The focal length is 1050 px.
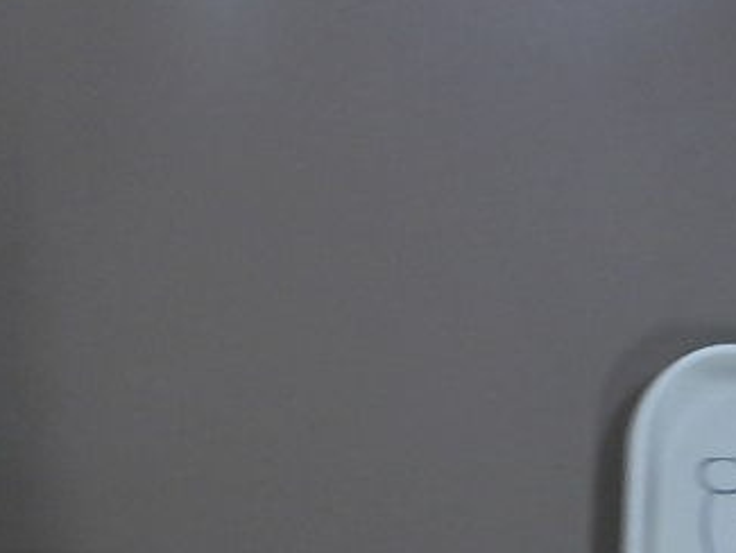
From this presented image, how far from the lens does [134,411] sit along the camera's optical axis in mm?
306

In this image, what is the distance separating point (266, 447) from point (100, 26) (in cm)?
13.4

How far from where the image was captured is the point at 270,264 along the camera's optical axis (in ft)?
1.058

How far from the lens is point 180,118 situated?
0.327 metres

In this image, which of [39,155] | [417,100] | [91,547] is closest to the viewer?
[91,547]

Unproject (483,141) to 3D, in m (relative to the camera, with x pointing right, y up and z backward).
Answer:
(0.037, 0.043, -0.343)

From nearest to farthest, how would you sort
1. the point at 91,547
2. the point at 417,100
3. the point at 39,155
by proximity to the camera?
the point at 91,547 → the point at 39,155 → the point at 417,100

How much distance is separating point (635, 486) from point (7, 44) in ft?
0.748

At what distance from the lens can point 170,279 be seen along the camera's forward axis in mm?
316

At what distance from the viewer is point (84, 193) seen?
1.040 feet

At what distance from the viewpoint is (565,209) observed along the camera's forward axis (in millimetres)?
344

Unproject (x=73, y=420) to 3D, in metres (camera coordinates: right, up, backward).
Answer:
(-0.083, -0.041, -0.303)

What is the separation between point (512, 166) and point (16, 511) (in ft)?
0.596

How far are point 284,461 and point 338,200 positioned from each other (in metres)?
0.082

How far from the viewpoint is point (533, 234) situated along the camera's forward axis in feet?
1.114

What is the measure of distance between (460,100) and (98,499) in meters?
0.166

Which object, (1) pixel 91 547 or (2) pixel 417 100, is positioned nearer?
(1) pixel 91 547

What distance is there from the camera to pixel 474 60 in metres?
0.348

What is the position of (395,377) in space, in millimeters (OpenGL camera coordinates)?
(8, -31, -322)

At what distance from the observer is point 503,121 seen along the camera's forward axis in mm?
346

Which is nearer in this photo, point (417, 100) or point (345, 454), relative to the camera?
point (345, 454)
